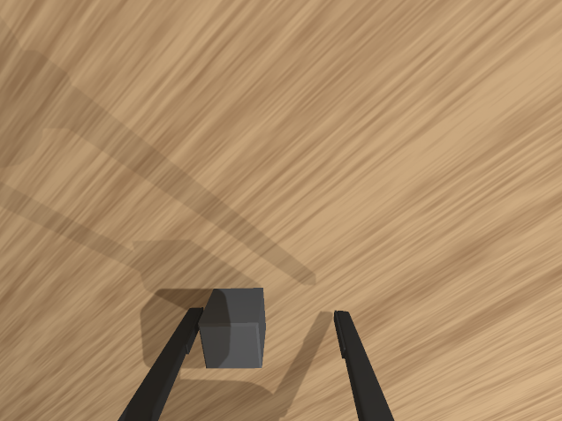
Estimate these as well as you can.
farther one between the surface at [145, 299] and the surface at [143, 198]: The surface at [145, 299]
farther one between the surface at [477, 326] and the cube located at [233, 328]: The surface at [477, 326]
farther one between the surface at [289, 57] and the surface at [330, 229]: The surface at [330, 229]
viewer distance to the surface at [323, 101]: 113 millimeters
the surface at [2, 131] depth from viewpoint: 121 millimeters
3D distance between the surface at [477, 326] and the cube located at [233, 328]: 150 millimeters
